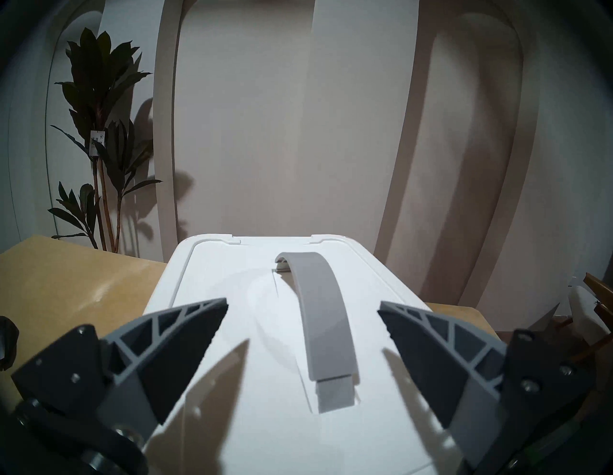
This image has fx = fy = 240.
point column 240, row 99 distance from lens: 124 centimeters.
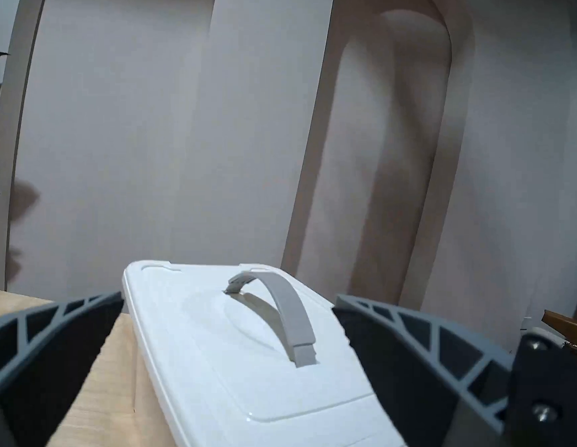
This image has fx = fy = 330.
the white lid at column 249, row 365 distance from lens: 23 centimeters.
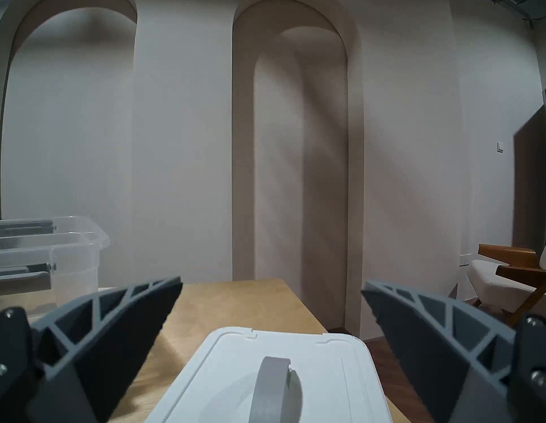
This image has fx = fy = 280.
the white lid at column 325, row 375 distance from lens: 29 centimeters.
